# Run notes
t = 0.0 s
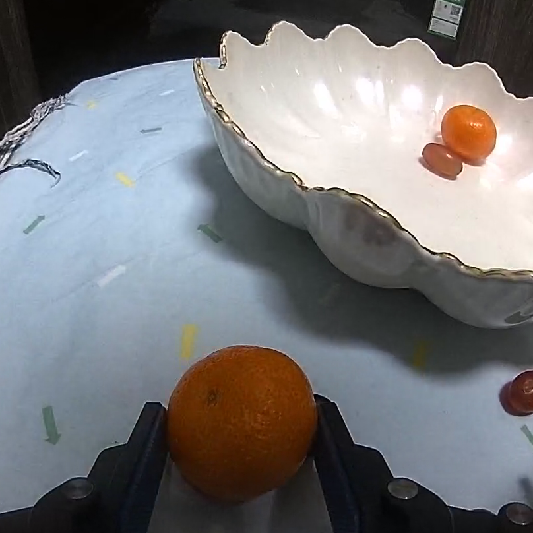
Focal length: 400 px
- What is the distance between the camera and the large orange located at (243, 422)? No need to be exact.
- Close to 10 cm.
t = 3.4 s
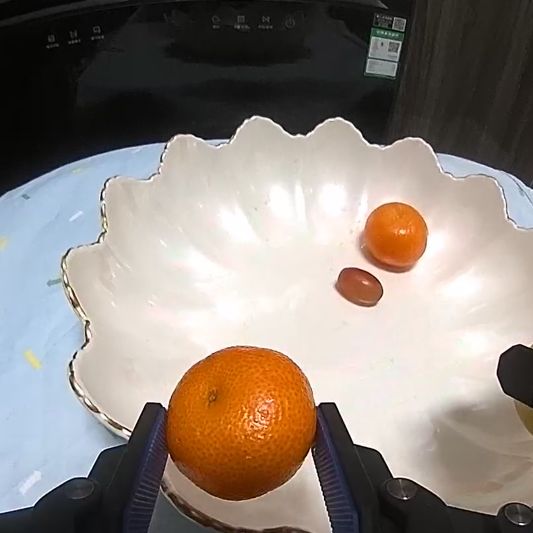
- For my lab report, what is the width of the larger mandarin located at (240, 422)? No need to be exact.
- Approximately 4 cm.
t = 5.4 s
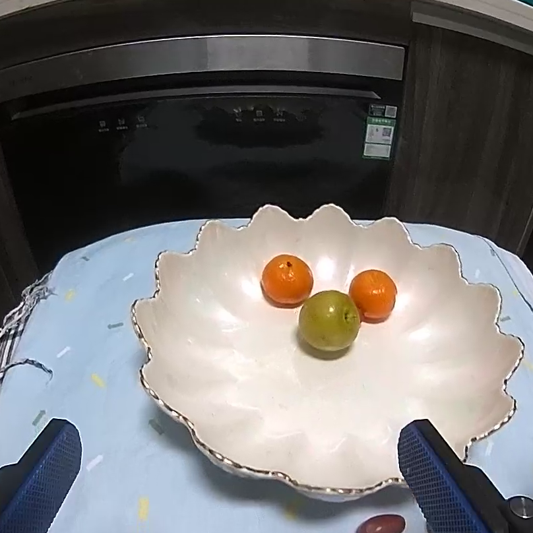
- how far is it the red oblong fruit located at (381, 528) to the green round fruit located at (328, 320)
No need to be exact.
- Roughly 15 cm.
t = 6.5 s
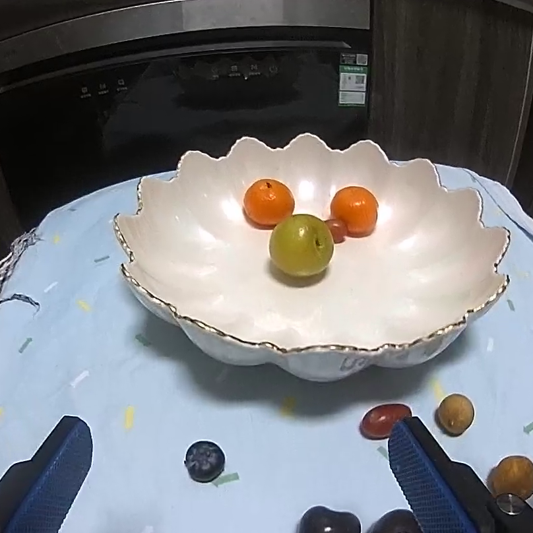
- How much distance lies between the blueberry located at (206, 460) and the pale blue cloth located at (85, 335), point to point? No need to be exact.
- Close to 14 cm.
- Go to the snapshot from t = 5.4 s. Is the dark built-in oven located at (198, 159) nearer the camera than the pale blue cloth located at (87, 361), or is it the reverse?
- The pale blue cloth is closest.
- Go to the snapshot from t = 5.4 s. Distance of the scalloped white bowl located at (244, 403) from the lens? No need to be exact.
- The camera is 29 cm from the scalloped white bowl located at (244, 403).
